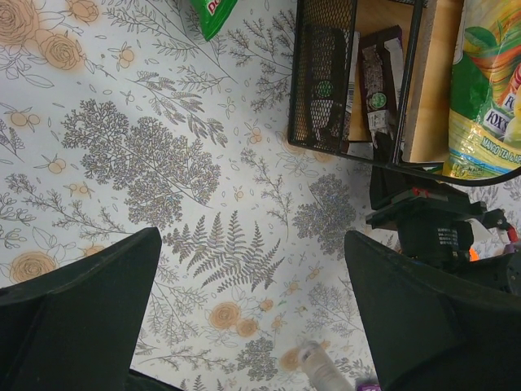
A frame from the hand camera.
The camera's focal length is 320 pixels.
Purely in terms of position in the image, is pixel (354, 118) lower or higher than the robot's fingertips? In the image, pixel (354, 118) appears higher than the robot's fingertips.
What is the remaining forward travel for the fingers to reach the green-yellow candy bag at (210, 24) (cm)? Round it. Roughly 19 cm ahead of the tips.
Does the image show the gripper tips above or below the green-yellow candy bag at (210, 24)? The gripper tips appear below the green-yellow candy bag at (210, 24) in the image.
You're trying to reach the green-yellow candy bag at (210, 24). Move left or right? Left!
